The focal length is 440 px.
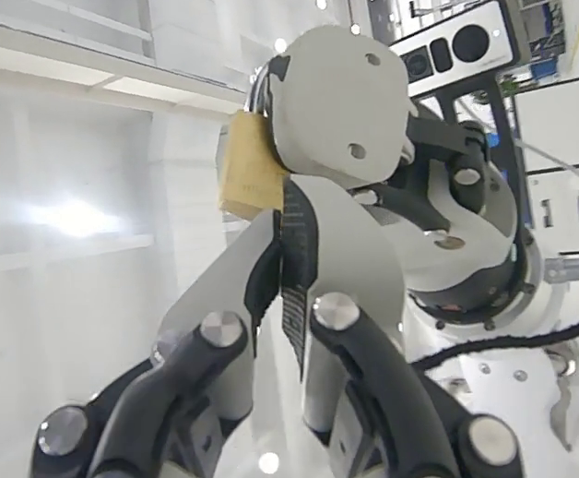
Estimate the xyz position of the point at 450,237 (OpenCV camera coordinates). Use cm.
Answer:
(6.4, -0.2, 17.9)

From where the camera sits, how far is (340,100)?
0.144 metres

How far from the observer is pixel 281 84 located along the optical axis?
0.140 metres

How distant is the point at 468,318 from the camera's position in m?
0.248

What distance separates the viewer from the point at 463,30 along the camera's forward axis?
0.219m

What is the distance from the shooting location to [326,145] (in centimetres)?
13.7

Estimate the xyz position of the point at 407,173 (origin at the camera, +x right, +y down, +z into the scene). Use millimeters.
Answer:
(44, -25, 165)

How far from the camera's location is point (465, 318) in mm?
249

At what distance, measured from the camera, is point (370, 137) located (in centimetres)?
14.3

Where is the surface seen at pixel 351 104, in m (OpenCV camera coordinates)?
(0.021, -0.045, 0.145)

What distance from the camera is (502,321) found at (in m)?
0.248

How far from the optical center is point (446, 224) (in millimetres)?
174
